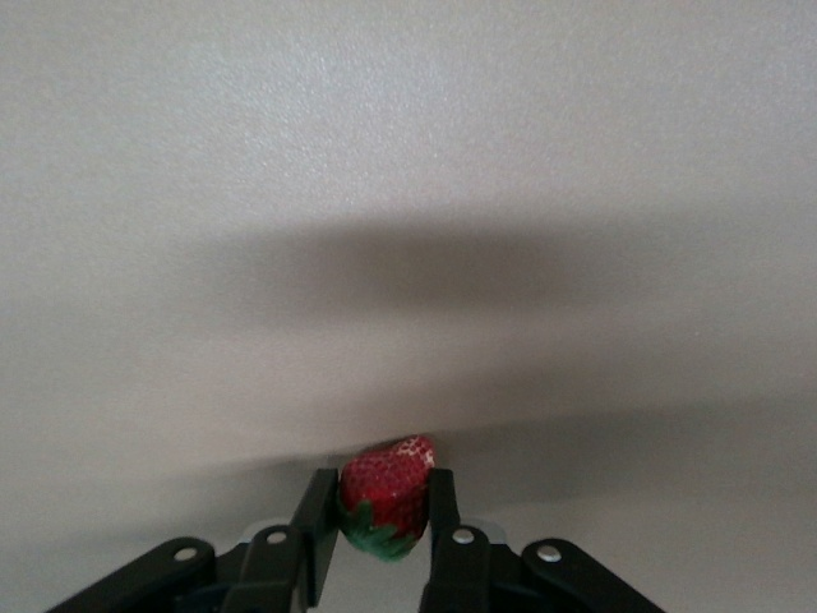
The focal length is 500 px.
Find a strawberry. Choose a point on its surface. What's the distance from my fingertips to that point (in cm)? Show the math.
Where the fingertips would meet: pixel (381, 499), depth ≈ 16.4 cm
Strawberry: pixel (384, 482), depth ≈ 14.6 cm
Ahead = object depth - fingertip depth = 14.6 - 16.4 = -1.8 cm
Right of the fingertips ≈ 0.2 cm
Down from the fingertips ≈ -1.2 cm
Straight-line distance = √(ahead² + right² + down²) = √((-1.8)² + 0.2² + (-1.2)²) = 2.2 cm
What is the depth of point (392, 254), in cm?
15.0
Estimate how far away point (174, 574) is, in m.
0.101
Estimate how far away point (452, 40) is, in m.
0.136
